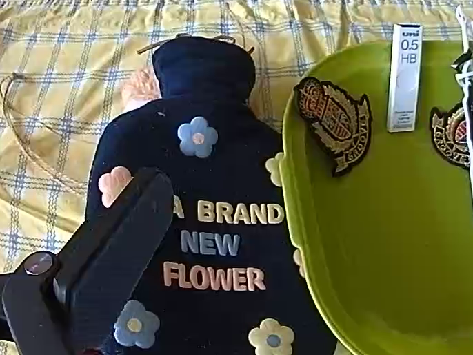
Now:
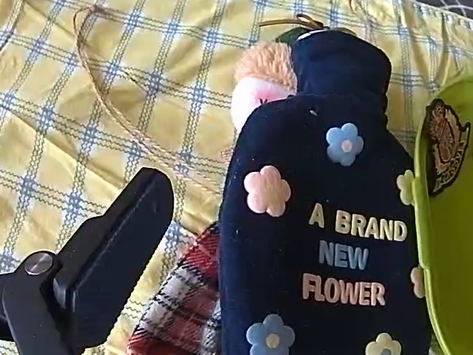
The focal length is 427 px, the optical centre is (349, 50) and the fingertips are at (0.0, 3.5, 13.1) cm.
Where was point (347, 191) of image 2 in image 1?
[209, 181]
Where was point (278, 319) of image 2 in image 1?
[139, 305]
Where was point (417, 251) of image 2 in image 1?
[289, 230]
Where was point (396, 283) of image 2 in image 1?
[276, 267]
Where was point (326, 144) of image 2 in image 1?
[178, 140]
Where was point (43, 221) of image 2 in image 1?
out of view
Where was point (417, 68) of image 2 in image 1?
[312, 55]
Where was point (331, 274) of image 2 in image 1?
[197, 262]
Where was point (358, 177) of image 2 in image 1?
[219, 166]
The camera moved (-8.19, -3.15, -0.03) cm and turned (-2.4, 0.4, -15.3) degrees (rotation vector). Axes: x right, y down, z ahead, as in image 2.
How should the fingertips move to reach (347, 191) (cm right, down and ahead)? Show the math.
Same point in image 1: (209, 181)
Lens distortion: too large to triangulate
Estimated depth ≈ 19.3 cm
Right of the camera ≈ -0.1 cm
Down from the camera ≈ 6.6 cm
From the fingertips = (right, down, depth) - fingertips = (-0.1, 6.6, 19.3) - (0.0, 3.5, 13.1) = (-0.1, 3.1, 6.2) cm
Between the fingers? no
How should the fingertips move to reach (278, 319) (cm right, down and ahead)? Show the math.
Same point in image 1: (139, 305)
Lens distortion: too large to triangulate
Estimated depth ≈ 13.8 cm
Right of the camera ≈ -2.7 cm
Down from the camera ≈ 10.3 cm
From the fingertips = (right, down, depth) - fingertips = (-2.7, 10.3, 13.8) - (0.0, 3.5, 13.1) = (-2.7, 6.8, 0.7) cm
Between the fingers? no
